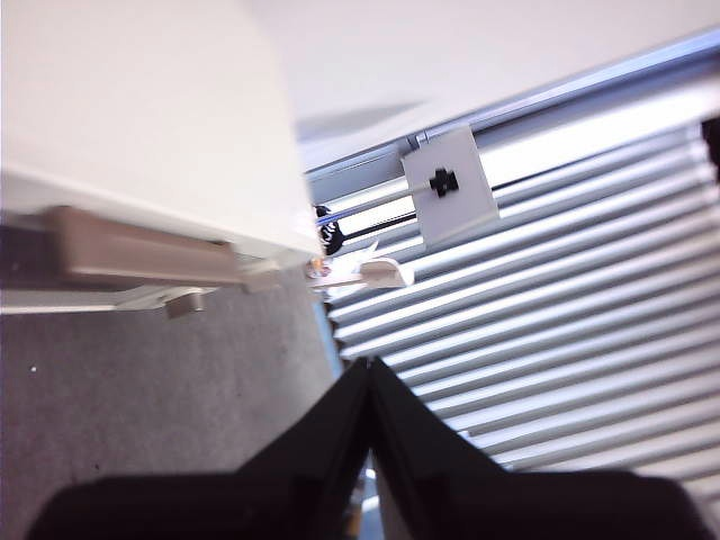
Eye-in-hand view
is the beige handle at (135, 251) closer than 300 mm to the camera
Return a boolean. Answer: true
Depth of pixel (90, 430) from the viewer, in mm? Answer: Pixel (90, 430) has a depth from the camera of 409 mm.
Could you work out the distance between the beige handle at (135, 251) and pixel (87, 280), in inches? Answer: Between the beige handle at (135, 251) and pixel (87, 280), the distance is 1.0 in.
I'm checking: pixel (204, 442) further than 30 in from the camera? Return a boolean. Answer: false
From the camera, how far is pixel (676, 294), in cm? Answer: From the viewpoint of this photo, pixel (676, 294) is 226.1 cm away.
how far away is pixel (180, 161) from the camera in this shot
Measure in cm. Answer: Looking through the camera, pixel (180, 161) is about 24.9 cm away.
